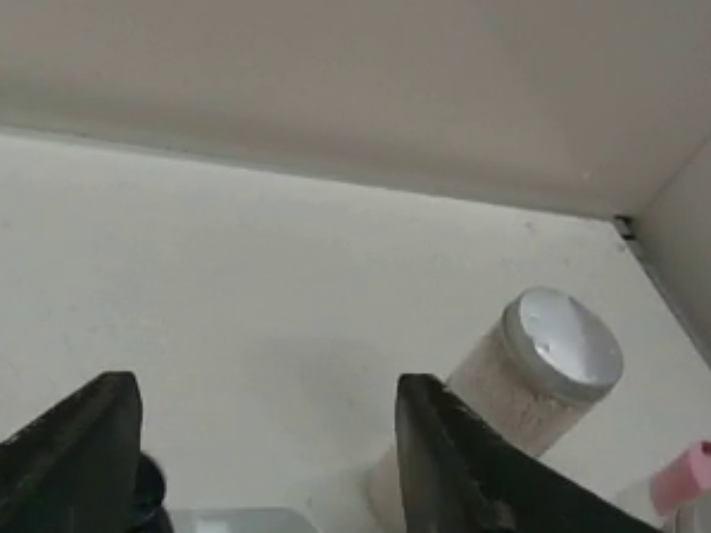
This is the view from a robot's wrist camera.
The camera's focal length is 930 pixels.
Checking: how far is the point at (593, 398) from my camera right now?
0.419 m
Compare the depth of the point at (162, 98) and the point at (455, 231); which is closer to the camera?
the point at (162, 98)
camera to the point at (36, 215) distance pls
0.536 m
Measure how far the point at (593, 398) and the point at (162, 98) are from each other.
0.362 m
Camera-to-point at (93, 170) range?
0.586 m
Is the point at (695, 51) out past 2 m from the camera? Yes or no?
no
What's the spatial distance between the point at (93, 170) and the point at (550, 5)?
0.342 m
